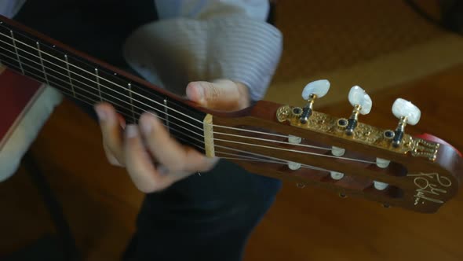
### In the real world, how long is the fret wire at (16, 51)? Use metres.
Approximately 0.052 metres.

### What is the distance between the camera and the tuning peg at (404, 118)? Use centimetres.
I'd estimate 68.3 centimetres.

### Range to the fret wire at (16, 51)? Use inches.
It's roughly 34.3 inches from the lens.

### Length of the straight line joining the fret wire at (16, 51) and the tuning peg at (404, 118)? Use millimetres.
Around 452 millimetres, point to point.

